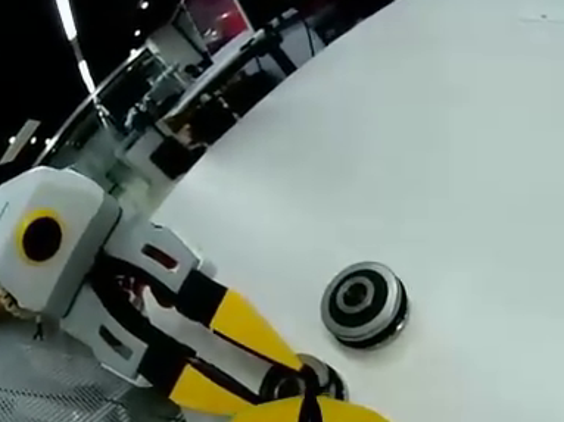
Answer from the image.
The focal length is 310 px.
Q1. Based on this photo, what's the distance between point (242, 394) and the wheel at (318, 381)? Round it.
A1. 4 cm

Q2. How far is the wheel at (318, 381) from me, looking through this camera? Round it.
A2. 13 cm

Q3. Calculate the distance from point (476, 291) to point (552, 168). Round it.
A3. 9 cm

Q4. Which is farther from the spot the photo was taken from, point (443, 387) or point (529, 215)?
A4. point (529, 215)

